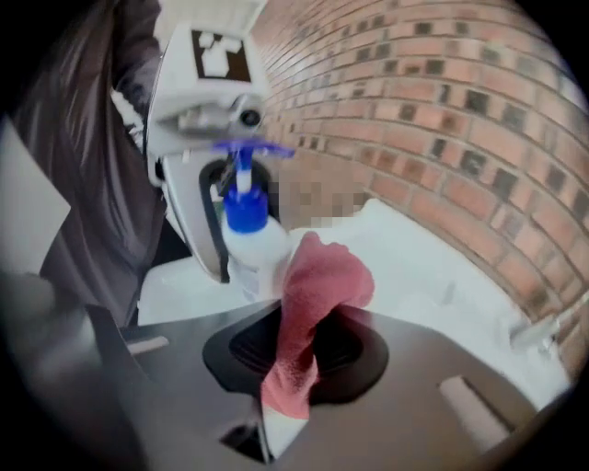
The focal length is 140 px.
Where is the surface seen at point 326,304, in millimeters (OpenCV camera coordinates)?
(16, 40, 71)

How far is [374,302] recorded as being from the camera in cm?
18.2

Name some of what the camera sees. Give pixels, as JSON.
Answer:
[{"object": "pink-red terry cloth", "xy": [319, 280]}]

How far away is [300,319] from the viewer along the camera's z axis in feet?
0.233

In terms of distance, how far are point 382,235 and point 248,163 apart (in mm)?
318

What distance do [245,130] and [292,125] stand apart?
67.4 cm

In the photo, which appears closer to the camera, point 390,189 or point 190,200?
point 190,200

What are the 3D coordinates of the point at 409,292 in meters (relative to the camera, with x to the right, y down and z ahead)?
(0.190, 0.101, 0.186)

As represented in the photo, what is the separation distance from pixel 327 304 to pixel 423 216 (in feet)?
1.101

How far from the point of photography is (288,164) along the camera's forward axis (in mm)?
719

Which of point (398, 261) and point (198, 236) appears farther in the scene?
point (398, 261)

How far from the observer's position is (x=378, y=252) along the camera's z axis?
25.6 cm

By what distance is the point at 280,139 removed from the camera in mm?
724

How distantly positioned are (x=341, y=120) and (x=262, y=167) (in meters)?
0.416

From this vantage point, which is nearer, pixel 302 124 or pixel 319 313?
pixel 319 313

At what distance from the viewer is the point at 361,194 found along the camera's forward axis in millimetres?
393

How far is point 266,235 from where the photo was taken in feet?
0.308

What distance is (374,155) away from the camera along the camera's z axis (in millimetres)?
317
